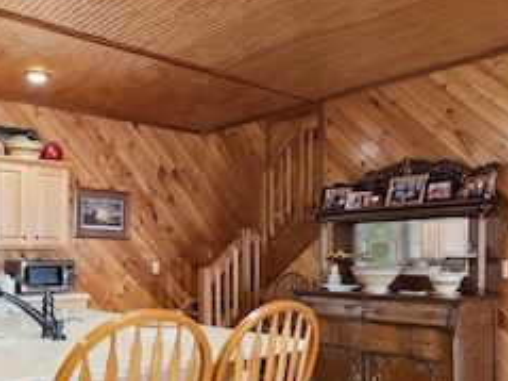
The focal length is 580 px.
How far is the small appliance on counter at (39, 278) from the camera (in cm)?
257.4
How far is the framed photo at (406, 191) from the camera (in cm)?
459.4
